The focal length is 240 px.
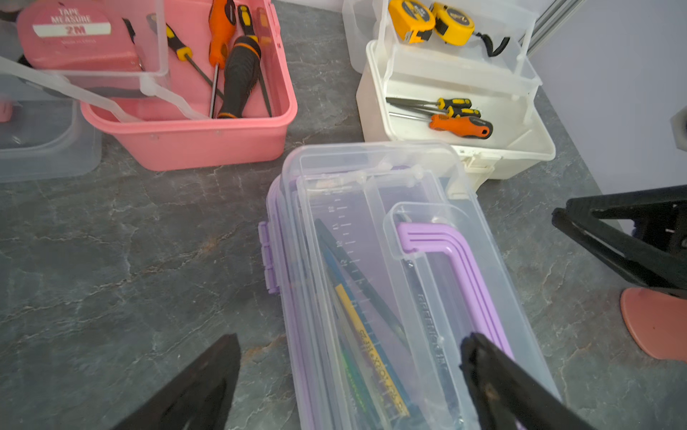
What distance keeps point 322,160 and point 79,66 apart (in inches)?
6.88

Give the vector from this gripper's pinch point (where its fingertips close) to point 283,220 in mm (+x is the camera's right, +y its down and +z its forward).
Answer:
(-40, -45, 61)

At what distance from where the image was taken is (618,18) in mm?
477

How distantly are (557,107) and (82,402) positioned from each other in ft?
2.763

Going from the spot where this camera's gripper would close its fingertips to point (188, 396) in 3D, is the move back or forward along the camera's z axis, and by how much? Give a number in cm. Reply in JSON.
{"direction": "back", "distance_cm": 2.8}

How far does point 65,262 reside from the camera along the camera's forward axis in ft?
0.640

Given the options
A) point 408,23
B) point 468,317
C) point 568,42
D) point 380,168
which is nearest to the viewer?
point 468,317

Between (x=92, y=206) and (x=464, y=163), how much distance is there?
38.8 cm

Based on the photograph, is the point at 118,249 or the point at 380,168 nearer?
the point at 380,168

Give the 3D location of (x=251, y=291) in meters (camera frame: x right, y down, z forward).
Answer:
(-0.090, 0.071, 0.228)

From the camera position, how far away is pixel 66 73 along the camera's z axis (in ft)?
0.497

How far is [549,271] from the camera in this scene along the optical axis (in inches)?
14.10

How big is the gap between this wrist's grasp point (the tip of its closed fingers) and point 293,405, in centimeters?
16.1

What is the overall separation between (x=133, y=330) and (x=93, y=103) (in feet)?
0.529

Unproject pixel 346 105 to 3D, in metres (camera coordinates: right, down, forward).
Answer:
(0.000, -0.145, 0.351)

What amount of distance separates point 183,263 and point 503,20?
0.495m

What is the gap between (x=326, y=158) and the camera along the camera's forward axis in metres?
0.156

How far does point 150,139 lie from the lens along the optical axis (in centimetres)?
19.4

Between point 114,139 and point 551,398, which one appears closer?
point 551,398

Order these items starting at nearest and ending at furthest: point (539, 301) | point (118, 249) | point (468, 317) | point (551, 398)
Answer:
point (551, 398)
point (468, 317)
point (118, 249)
point (539, 301)

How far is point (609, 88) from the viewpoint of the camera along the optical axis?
0.483 m

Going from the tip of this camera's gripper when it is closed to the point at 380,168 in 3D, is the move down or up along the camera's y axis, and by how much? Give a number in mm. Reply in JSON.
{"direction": "up", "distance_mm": 81}

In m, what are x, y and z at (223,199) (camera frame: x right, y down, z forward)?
(-0.127, -0.012, 0.250)

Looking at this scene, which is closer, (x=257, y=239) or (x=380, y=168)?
(x=380, y=168)

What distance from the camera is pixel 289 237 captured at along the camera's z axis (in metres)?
0.150

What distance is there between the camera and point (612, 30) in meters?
0.484
